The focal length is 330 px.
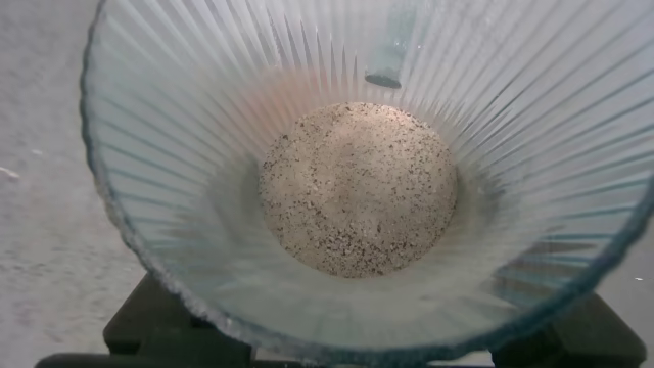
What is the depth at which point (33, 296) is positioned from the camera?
24.5cm

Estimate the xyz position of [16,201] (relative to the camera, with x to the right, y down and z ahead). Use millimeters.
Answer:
(-243, 11, 259)

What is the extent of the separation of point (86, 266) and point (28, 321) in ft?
0.161

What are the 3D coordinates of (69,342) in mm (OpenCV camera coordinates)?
(-189, 115, 244)

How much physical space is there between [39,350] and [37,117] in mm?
188

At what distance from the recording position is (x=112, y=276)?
265 millimetres

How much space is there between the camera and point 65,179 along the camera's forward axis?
27.5 centimetres

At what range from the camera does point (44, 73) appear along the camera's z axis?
29.4 centimetres

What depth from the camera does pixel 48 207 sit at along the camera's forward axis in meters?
0.265

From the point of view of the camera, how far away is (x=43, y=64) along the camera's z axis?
0.970 feet

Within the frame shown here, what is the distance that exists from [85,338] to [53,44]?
263mm

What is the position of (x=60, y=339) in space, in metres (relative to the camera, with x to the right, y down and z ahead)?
(-0.195, 0.112, 0.243)

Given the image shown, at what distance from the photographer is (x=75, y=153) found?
28.3 centimetres

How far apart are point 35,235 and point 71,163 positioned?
6.4 cm

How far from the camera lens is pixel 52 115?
286mm

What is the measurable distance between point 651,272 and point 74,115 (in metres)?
0.600

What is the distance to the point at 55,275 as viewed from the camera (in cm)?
25.3
